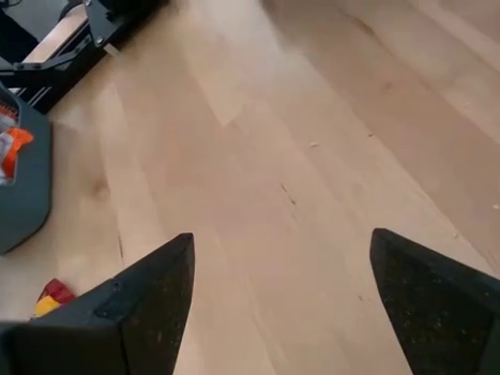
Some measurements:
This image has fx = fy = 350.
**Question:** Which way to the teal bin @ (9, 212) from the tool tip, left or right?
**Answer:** left

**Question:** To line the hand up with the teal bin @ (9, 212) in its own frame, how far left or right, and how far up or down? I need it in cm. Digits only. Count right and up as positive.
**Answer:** -26.5, -9.3

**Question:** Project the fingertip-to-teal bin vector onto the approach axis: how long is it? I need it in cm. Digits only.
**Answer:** 23.9

